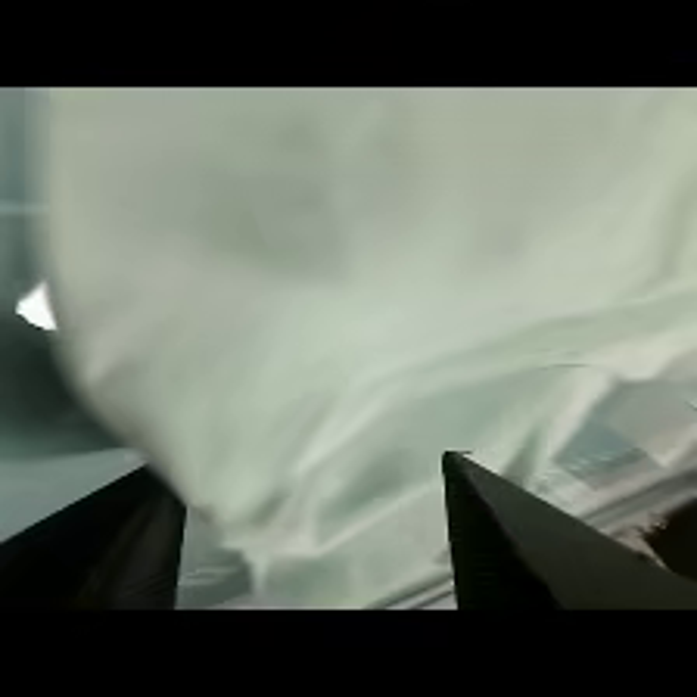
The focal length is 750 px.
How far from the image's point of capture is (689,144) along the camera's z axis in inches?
9.19

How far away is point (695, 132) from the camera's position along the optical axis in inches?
9.09

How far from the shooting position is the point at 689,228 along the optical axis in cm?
27.4

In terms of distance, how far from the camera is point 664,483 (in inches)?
20.34

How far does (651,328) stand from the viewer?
12.53 inches

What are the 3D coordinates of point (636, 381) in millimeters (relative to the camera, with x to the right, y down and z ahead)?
(146, 10, 350)

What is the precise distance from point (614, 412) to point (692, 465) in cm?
20.7

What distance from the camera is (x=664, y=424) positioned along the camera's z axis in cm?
42.4

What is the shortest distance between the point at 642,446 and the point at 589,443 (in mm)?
77

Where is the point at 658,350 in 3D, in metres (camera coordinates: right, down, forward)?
(0.151, -0.005, 0.339)

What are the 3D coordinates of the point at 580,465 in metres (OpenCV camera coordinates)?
(0.133, 0.054, 0.388)

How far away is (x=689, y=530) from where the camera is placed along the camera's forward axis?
58.3 centimetres

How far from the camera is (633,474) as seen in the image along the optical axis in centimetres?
45.8

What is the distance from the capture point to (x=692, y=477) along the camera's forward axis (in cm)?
54.8
